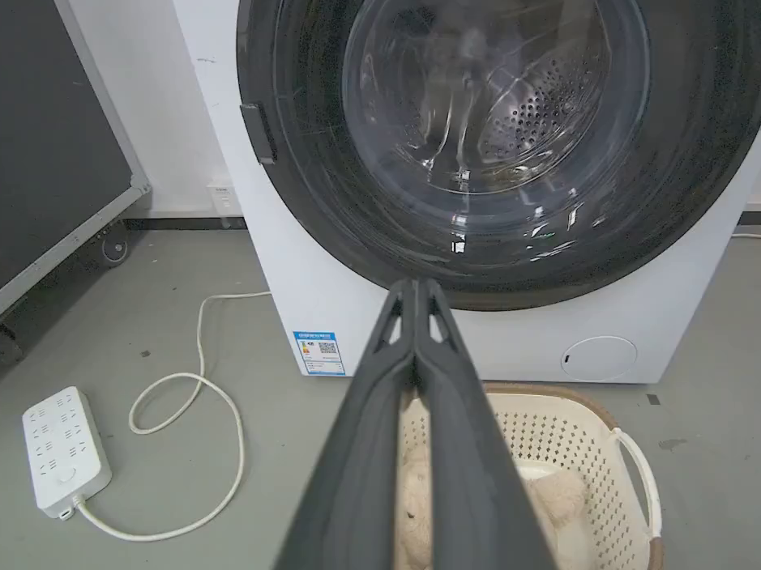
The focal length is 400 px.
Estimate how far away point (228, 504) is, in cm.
56.1
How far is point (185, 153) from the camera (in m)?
1.065
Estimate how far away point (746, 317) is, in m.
0.786
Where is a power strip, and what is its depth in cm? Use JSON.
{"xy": [70, 471], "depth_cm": 58.4}
